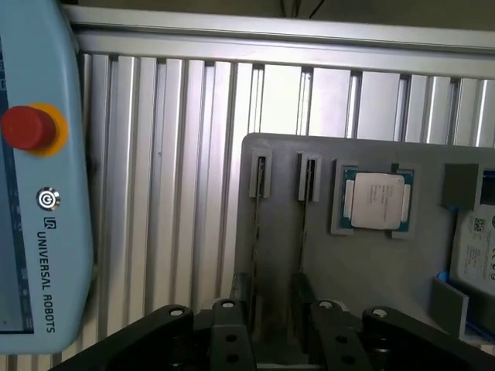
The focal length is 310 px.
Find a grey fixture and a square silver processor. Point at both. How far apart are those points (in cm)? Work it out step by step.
Grey fixture: pixel (372, 285), depth: about 24.7 cm
Square silver processor: pixel (377, 201), depth: about 23.0 cm
Offset across the image: about 7.0 cm
Depth offset = 24.7 - 23.0 = 1.7 cm
Total distance = sqrt(offset across the image^2 + depth offset^2) = sqrt(7.0^2 + 1.7^2) = 7.2 cm
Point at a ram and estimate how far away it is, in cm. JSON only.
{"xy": [257, 238], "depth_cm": 24.6}
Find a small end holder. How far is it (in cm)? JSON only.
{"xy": [261, 174], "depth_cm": 22.3}
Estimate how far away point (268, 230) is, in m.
0.247
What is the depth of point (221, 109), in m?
0.253
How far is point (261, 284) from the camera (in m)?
0.249
